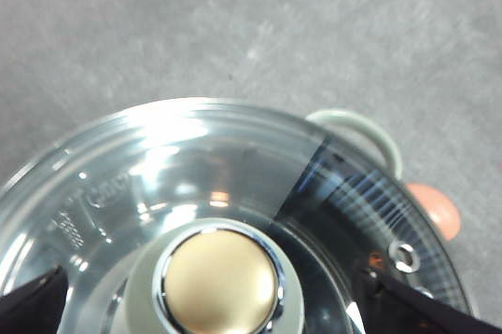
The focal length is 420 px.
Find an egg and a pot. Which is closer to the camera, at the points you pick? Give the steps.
Egg: at (439, 209), depth ≈ 33.7 cm
Pot: at (362, 132), depth ≈ 26.3 cm
Compare the depths: 26.3 < 33.7
Closer to the camera: pot
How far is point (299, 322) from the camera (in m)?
0.16
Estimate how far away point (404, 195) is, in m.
0.22
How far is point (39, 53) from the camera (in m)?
0.43
